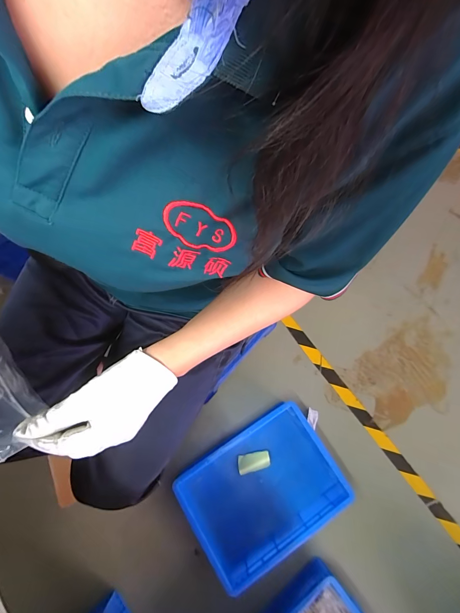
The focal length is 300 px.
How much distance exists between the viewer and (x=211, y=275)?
22.7cm

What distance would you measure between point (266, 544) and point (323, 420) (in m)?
0.361

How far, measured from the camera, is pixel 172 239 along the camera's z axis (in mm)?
194

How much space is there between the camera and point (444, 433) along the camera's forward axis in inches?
49.03

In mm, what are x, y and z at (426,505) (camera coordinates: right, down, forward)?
(562, 569, 848)

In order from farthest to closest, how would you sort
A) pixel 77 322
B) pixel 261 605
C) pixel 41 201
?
pixel 261 605 > pixel 77 322 > pixel 41 201

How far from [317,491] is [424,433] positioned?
81.4 cm

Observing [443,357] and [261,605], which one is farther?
[443,357]

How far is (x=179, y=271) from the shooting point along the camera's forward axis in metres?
0.217

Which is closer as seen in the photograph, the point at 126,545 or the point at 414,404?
the point at 126,545

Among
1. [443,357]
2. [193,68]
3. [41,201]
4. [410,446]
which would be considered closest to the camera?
[193,68]

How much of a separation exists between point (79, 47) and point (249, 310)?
23.2 cm

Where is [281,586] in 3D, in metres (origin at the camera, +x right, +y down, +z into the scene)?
(0.135, 0.729, 0.772)

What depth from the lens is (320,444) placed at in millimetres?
830

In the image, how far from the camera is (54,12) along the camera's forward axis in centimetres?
13.2

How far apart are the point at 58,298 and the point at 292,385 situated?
0.760m

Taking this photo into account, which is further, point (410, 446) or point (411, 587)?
point (410, 446)

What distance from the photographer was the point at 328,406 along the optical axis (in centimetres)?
94.2

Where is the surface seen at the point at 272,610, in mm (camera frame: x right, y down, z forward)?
(107, 767, 749)

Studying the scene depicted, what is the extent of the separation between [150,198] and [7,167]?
86 millimetres

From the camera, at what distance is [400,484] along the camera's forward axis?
2.853 feet

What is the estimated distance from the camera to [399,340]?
39.03 inches

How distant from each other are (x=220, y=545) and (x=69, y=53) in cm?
101.0
